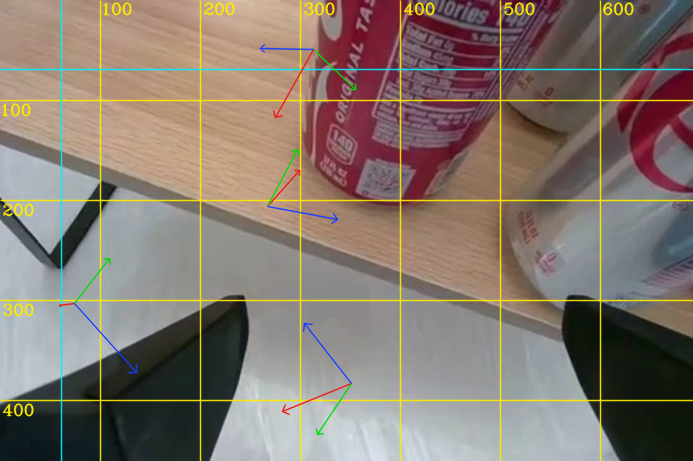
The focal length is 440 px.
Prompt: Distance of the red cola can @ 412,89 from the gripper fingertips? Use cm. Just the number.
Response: 6.4

